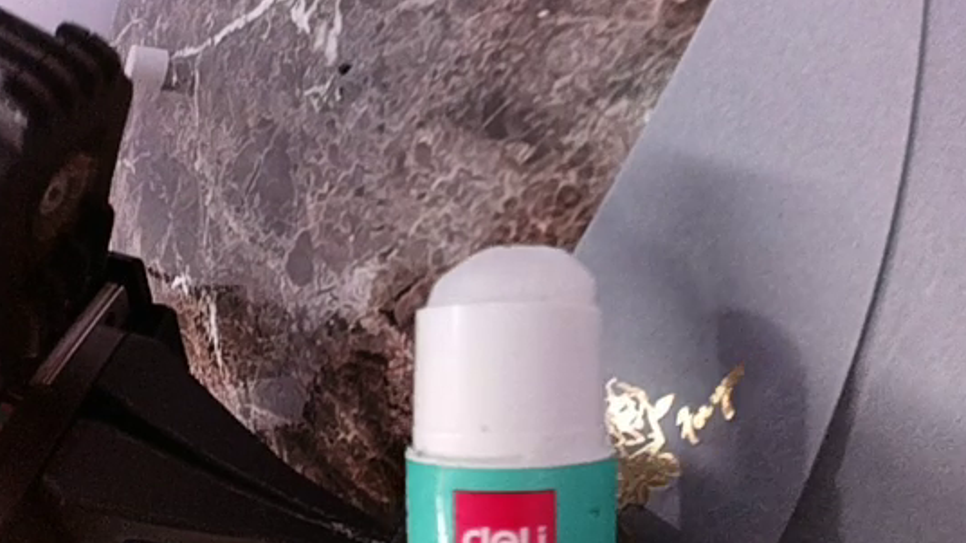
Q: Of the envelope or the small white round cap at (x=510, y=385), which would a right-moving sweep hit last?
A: The envelope.
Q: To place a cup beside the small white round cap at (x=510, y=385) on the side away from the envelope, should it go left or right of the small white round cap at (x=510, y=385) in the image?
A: Left.
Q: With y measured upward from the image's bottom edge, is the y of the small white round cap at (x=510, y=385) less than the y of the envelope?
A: Yes.
